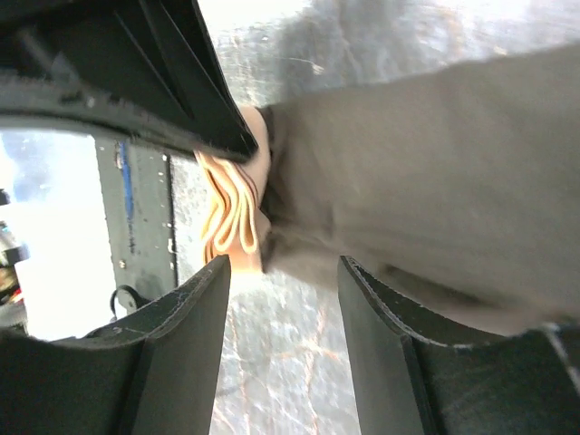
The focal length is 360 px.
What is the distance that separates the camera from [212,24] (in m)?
0.197

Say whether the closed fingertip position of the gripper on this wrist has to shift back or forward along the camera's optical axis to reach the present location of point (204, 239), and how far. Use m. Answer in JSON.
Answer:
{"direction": "forward", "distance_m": 0.025}

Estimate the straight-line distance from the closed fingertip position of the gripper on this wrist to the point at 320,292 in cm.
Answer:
5.1

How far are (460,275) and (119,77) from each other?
0.482 feet

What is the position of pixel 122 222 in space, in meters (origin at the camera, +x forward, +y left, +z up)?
(0.326, 0.153, -0.004)

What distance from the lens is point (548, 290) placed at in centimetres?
12.2

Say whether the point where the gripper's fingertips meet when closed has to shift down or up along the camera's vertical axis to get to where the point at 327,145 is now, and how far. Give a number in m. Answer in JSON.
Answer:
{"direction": "up", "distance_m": 0.054}

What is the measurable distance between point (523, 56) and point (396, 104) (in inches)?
1.72

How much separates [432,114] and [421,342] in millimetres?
98

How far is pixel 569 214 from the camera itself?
0.371 ft

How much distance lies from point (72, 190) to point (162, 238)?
0.178 meters

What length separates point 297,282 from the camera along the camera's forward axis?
202 millimetres

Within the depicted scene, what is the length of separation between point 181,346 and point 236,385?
217 millimetres

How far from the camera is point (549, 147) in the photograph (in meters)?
0.112

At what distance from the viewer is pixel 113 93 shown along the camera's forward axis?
0.116 m

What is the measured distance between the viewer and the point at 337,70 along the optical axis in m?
0.154

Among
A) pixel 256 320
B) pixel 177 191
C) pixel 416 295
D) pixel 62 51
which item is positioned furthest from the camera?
pixel 177 191

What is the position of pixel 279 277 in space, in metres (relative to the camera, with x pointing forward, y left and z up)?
(0.211, 0.005, -0.035)

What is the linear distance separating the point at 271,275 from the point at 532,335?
18.3 cm

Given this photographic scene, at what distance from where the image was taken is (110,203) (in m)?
0.335

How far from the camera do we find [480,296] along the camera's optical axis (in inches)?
5.38

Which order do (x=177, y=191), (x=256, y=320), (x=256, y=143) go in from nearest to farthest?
1. (x=256, y=143)
2. (x=256, y=320)
3. (x=177, y=191)

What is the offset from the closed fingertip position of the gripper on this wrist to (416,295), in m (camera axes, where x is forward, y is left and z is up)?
(0.001, -0.056, -0.012)

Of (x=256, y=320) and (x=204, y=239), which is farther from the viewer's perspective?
(x=256, y=320)

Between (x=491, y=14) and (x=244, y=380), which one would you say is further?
(x=244, y=380)

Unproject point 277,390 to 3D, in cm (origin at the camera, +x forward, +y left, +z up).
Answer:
(24.0, 0.7, -11.7)

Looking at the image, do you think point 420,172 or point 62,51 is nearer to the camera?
point 62,51
